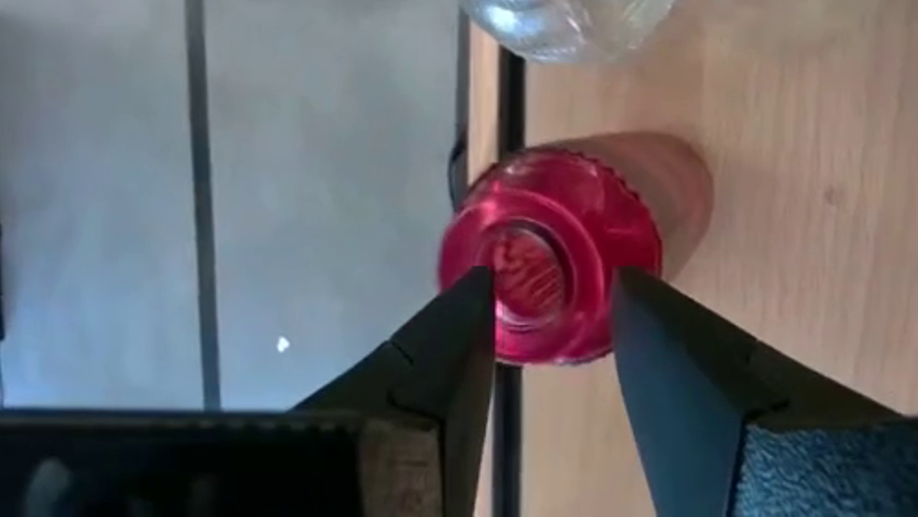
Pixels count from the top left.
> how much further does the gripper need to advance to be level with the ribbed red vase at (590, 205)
1.0 cm
